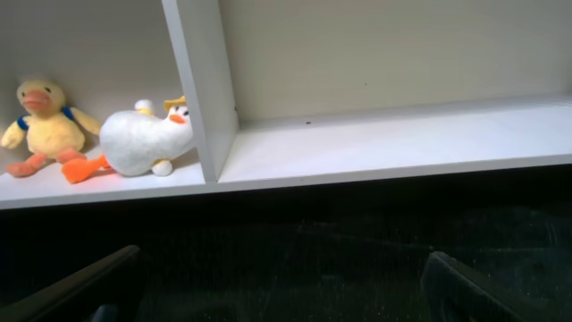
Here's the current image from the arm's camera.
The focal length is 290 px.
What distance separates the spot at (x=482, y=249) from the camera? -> It's 30.3 centimeters away.
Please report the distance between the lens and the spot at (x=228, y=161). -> The camera is 35.7 centimeters from the spot at (x=228, y=161).
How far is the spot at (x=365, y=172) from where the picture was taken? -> Its depth is about 30.7 centimeters.
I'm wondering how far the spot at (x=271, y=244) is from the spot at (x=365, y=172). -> Best guess: 13.9 centimeters.
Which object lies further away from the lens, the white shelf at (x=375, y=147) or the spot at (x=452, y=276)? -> The white shelf at (x=375, y=147) is the more distant one.
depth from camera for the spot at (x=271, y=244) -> 34.8 centimeters from the camera.
